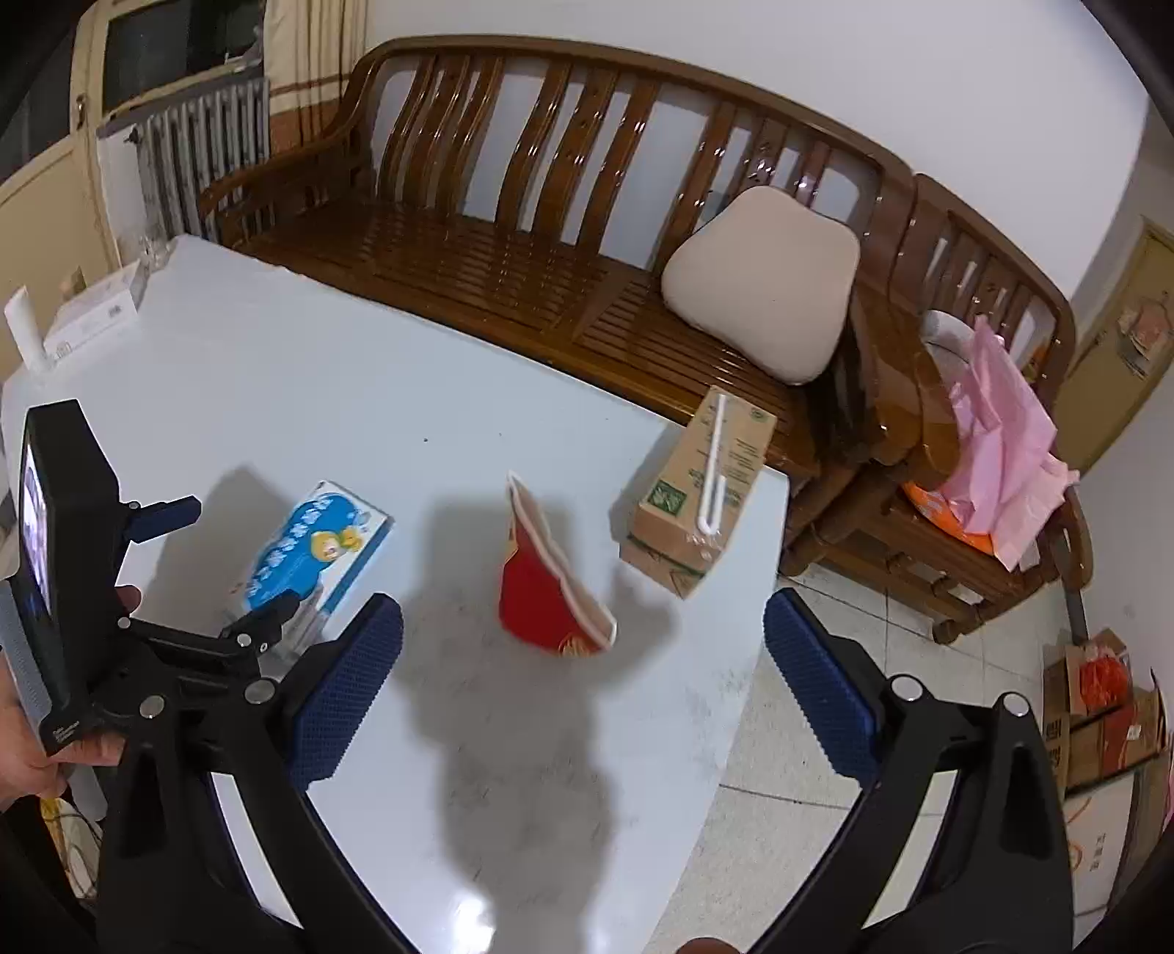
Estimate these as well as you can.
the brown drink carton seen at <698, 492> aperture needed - 2.1 in
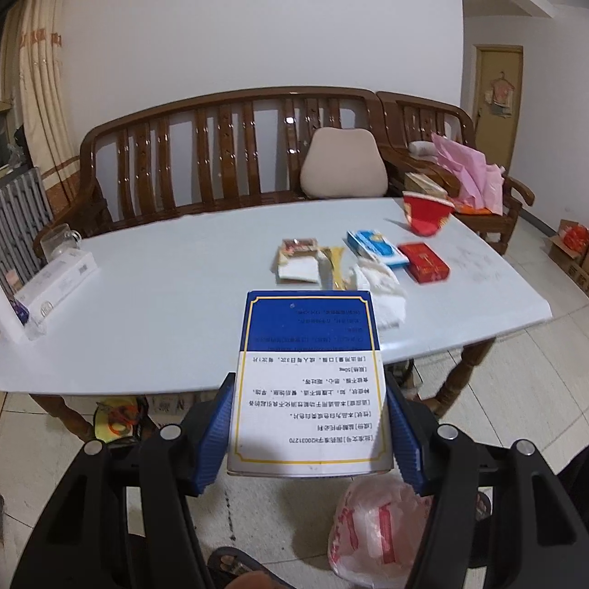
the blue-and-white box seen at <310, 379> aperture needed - 2.3 in
